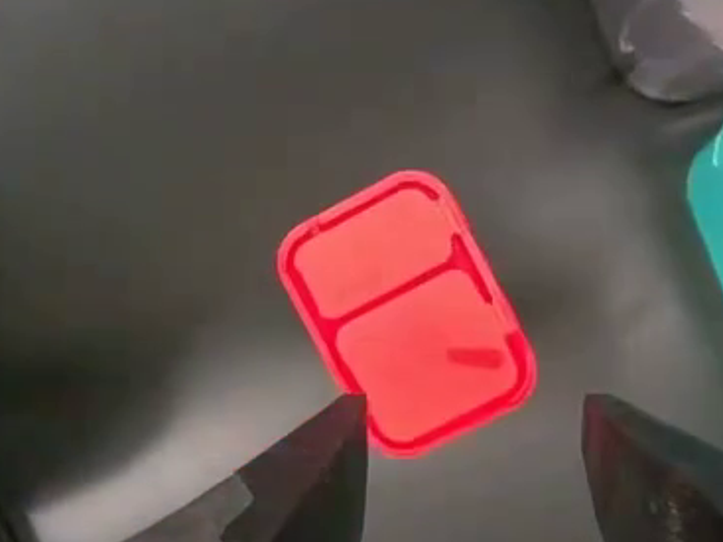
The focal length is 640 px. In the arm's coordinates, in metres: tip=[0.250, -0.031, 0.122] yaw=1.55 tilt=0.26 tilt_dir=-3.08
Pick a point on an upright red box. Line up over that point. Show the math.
Upright red box: at (404, 312)
Going straight down, the gripper lands at: (465, 366)
Error right in the image ≈ -0.015 m
Error up in the image ≈ 0.014 m
Image right, in the arm's axes = (cos(yaw), sin(yaw)) = (cos(1.55), sin(1.55)) = (0.021, 1.000)
Image up, in the arm's axes = (-sin(yaw), cos(yaw)) = (-1.000, 0.021)
Move = error right * image right + error up * image up = -0.015 * (0.021, 1.000) + 0.014 * (-1.000, 0.021) = (-0.014, -0.015) m
New position = tip + move = (0.250, -0.031) + (-0.014, -0.015) = (0.236, -0.046) m
Length of the move = sqrt((-0.014)^2 + (-0.015)^2) = 0.021 m
Lined up to begin with (within 0.02 m)? 0.021 >= 0.02, so no
